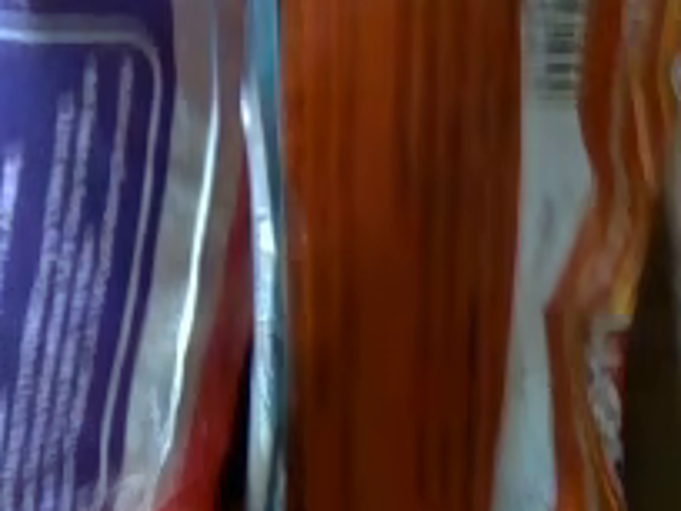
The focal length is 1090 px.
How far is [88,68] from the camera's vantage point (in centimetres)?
7.2

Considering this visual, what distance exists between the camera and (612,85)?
80 mm

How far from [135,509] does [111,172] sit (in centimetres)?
3.0

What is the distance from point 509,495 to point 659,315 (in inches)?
1.48

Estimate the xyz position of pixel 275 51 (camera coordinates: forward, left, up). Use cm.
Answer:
(7.8, 0.4, 1.4)

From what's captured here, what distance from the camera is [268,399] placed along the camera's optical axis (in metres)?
0.08

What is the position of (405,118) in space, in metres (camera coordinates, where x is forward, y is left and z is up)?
(0.077, -0.005, 0.010)

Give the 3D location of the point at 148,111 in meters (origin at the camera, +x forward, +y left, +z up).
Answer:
(0.076, 0.013, 0.010)

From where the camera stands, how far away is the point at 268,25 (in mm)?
77

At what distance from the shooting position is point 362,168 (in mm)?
79

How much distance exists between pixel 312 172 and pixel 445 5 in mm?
15

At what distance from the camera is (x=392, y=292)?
8.0cm

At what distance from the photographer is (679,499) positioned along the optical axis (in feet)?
0.40

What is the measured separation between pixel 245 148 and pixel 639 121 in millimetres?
30

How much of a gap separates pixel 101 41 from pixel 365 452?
0.04 m

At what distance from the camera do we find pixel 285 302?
0.269 feet

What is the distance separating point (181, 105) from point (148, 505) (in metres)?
0.03

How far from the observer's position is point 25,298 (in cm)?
7.7
